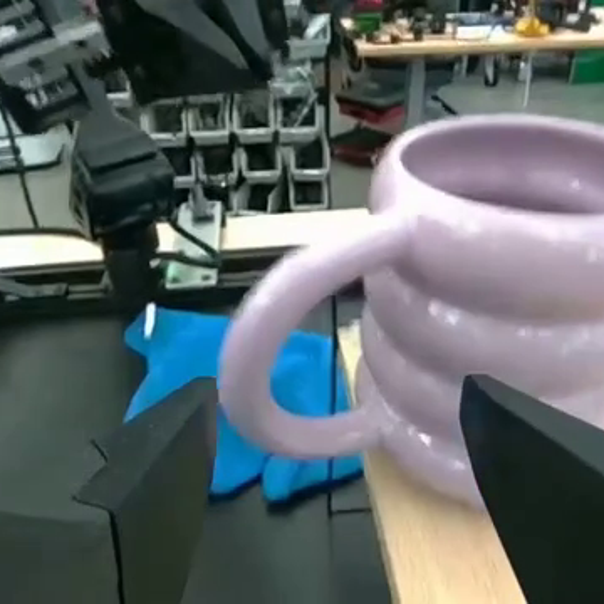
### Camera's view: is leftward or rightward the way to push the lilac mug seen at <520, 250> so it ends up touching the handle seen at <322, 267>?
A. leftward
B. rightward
A

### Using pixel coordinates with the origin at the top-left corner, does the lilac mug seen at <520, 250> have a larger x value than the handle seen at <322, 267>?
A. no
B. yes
B

